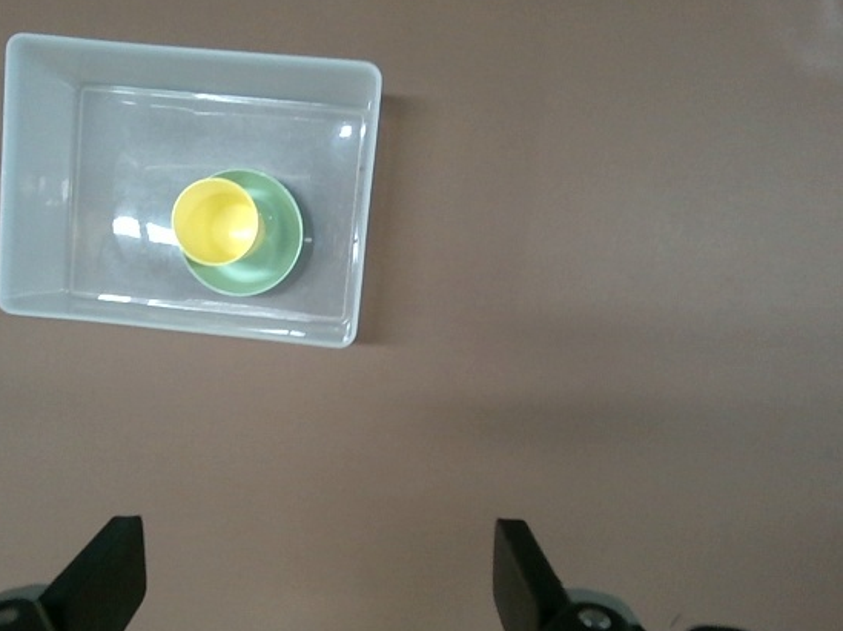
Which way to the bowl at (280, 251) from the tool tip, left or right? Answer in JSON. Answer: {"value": "left"}
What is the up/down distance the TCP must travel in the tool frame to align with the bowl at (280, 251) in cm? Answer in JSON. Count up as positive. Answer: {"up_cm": 10.3}
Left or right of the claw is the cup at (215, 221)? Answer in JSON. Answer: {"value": "left"}
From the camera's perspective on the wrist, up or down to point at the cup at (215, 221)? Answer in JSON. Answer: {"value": "up"}
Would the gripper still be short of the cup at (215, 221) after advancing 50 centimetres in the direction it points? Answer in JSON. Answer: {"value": false}
